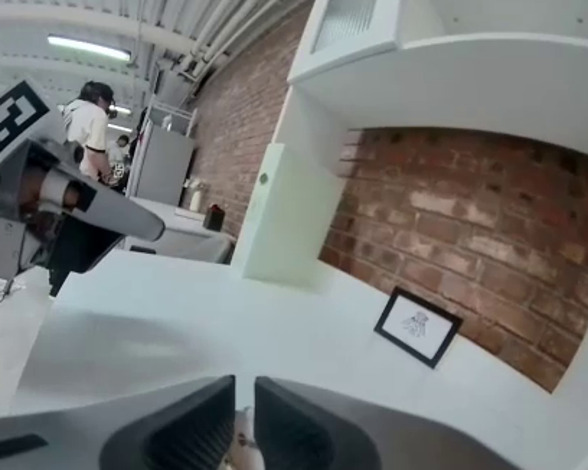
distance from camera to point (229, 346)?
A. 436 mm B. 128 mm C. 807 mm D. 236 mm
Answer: D
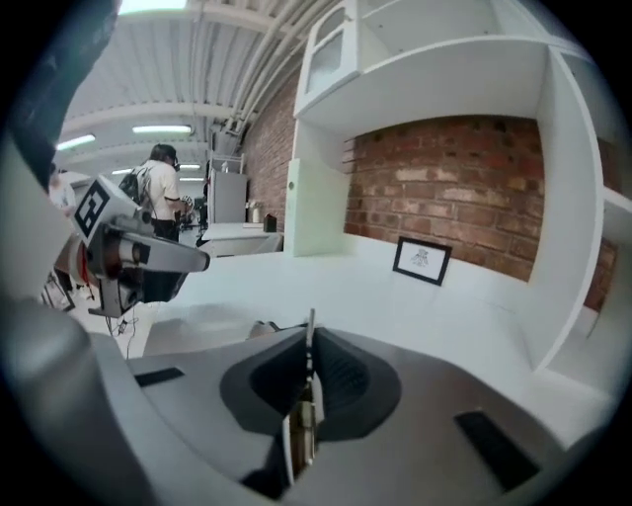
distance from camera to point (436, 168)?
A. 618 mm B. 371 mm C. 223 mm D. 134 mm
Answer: B
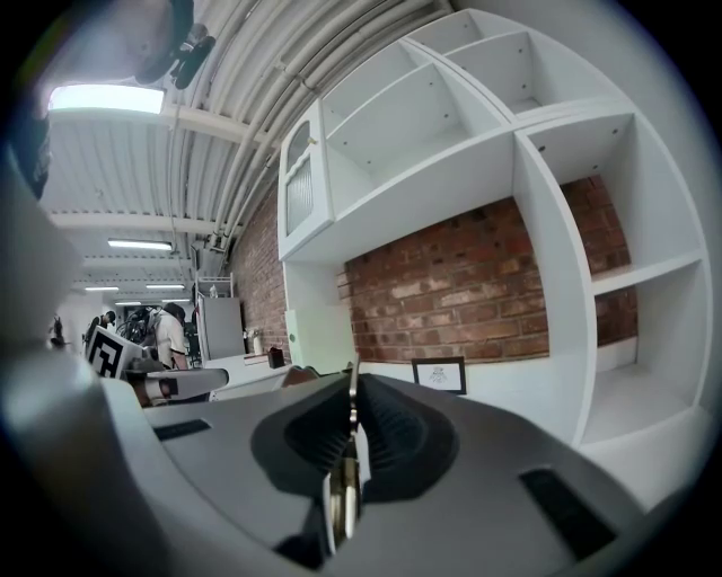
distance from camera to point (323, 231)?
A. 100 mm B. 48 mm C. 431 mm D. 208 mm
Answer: C
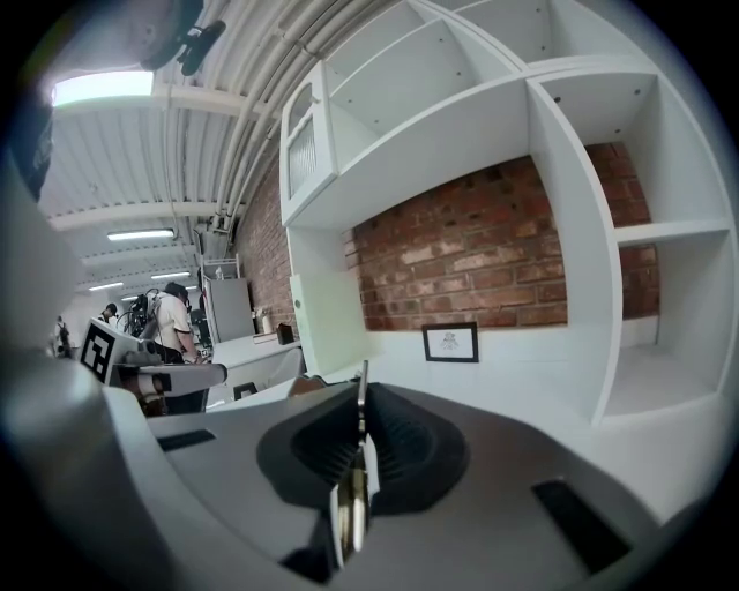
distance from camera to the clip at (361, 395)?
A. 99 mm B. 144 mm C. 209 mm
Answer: A
